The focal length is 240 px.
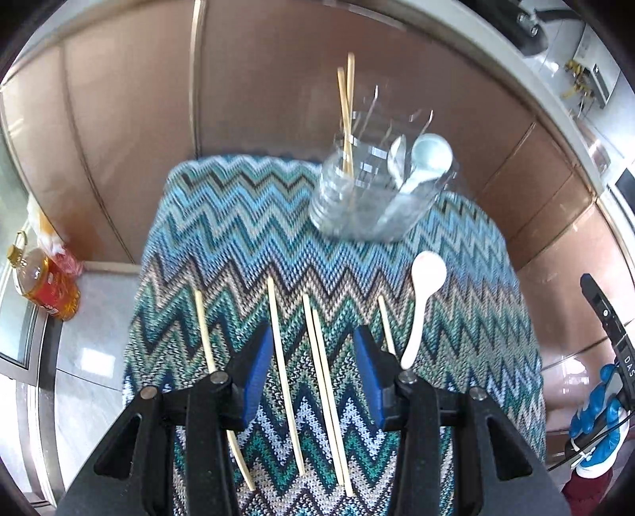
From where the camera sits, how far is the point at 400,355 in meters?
0.233

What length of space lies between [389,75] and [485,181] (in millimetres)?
318

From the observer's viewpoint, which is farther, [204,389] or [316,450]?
[316,450]

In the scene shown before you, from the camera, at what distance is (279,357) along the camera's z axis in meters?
0.206

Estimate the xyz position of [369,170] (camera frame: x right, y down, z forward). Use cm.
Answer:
(5.3, -9.4, 21.9)

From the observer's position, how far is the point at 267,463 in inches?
6.08

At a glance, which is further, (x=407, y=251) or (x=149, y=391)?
(x=407, y=251)

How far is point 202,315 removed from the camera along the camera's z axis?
0.204m

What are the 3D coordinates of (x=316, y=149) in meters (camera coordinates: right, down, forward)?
(0.003, -0.186, 0.352)

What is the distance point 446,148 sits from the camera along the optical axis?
0.731ft

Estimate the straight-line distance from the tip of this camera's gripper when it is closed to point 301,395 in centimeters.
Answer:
10.2

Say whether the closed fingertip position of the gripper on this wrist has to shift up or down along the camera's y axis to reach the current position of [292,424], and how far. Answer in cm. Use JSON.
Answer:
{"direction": "down", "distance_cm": 10.0}

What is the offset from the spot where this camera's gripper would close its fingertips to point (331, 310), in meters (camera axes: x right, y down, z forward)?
(0.017, 0.010, 0.113)

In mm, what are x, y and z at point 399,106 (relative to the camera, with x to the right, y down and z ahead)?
(123, -233, 284)

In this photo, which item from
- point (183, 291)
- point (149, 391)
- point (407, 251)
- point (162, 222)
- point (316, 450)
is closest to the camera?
point (149, 391)

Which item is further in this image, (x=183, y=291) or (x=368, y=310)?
(x=368, y=310)

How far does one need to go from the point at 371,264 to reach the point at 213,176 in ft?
0.800

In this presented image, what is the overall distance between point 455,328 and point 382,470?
194 mm

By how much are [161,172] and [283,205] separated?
0.820ft

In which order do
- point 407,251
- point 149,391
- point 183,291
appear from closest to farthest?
1. point 149,391
2. point 183,291
3. point 407,251

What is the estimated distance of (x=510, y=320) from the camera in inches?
11.82

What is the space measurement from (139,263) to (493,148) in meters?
0.908

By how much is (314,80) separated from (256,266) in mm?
251

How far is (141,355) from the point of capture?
17.0cm

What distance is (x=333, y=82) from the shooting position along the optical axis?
0.833 feet

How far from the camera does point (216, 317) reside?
0.694 feet

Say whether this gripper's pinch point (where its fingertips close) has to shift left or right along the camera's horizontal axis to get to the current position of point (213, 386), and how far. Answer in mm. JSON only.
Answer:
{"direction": "left", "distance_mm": 33}
